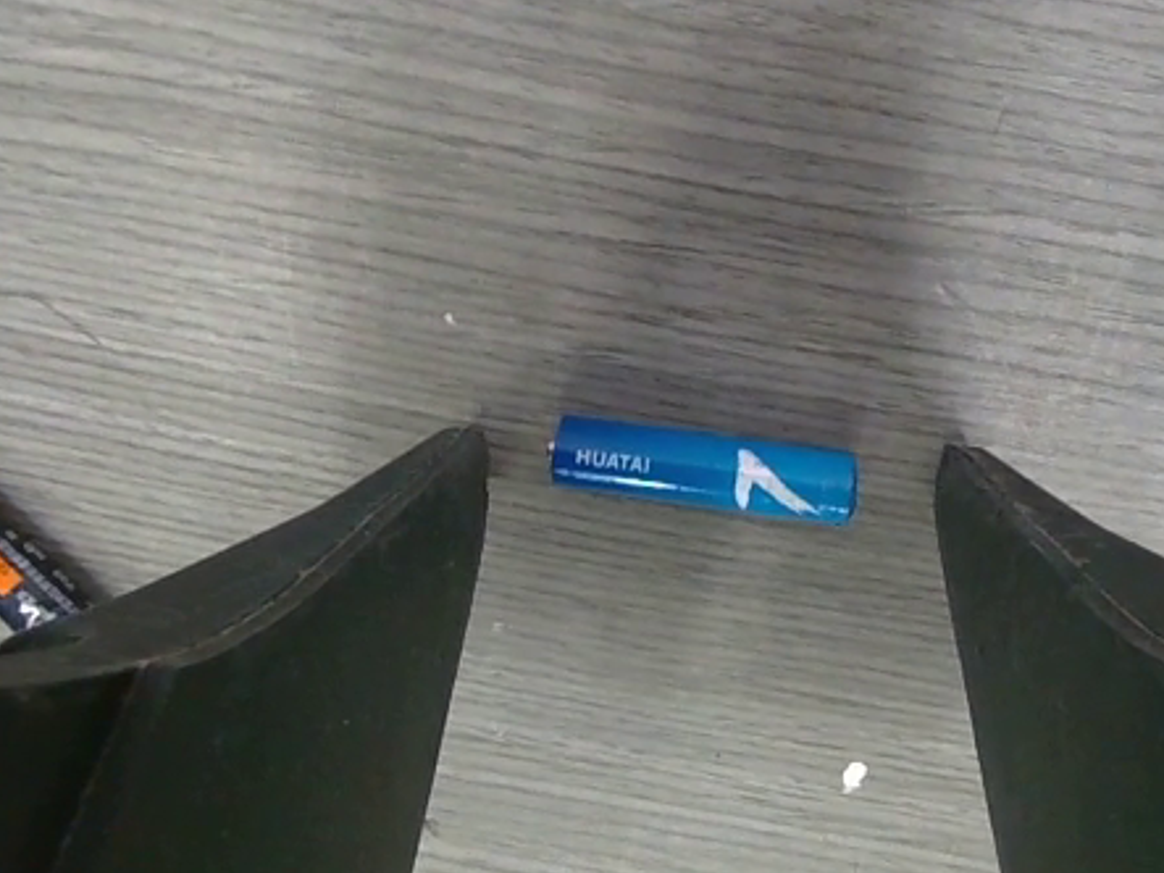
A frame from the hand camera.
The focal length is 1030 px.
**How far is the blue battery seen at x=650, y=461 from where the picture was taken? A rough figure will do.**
approximately 141 millimetres

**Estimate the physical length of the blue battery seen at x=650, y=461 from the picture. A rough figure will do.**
approximately 42 millimetres

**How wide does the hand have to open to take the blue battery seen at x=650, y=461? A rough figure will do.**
approximately 11 millimetres

